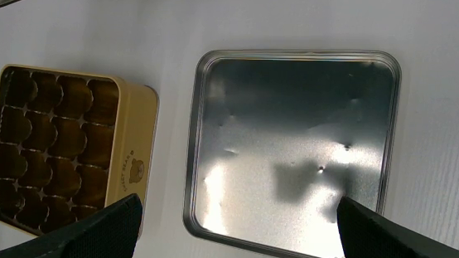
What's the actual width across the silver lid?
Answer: 19 cm
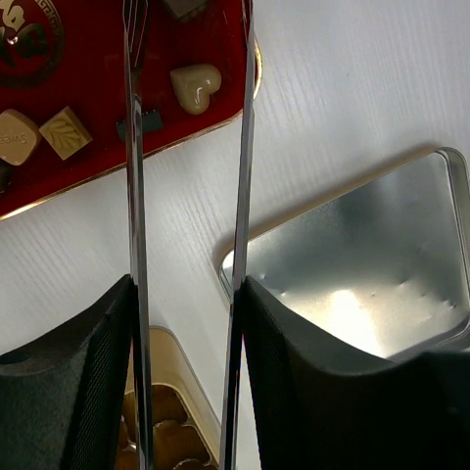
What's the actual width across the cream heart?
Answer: 3 cm
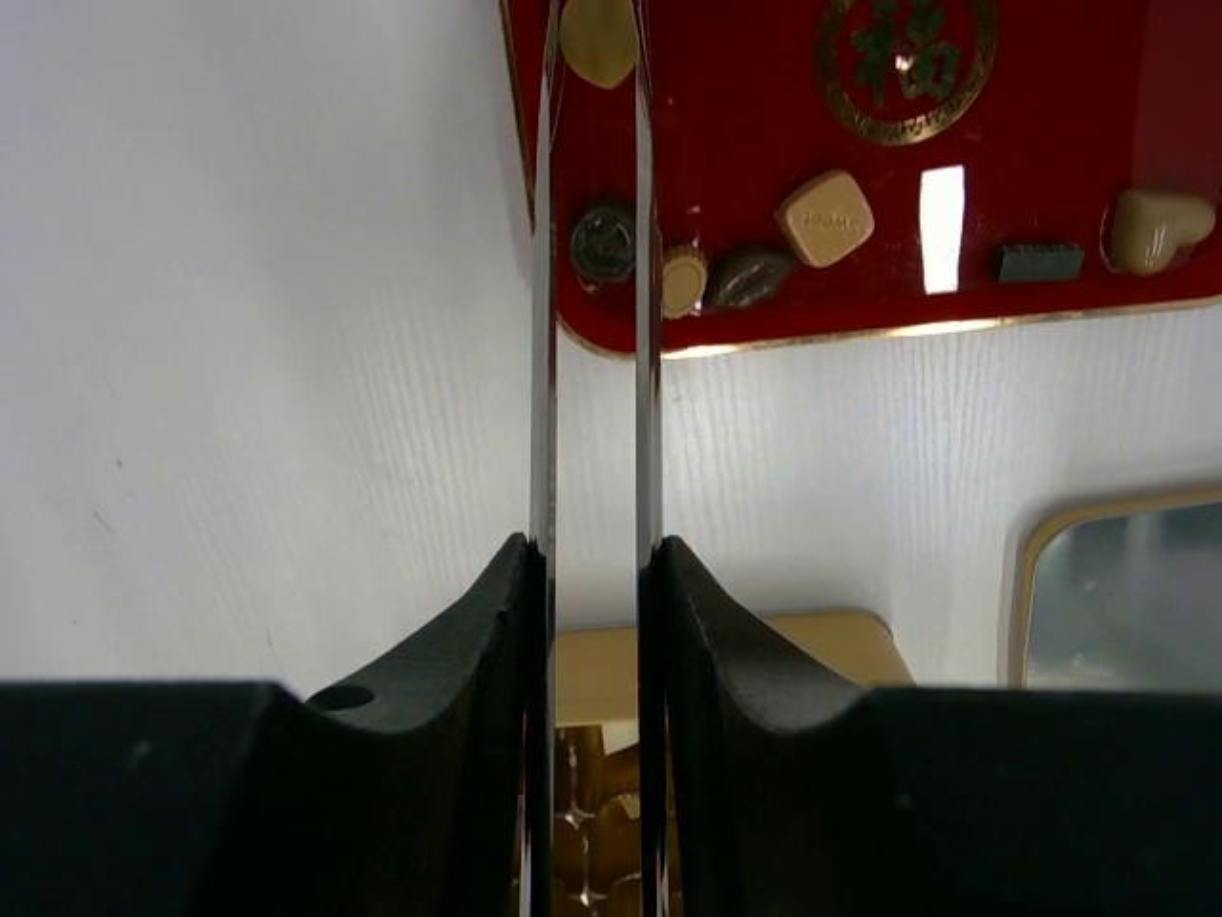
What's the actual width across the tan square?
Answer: 3 cm
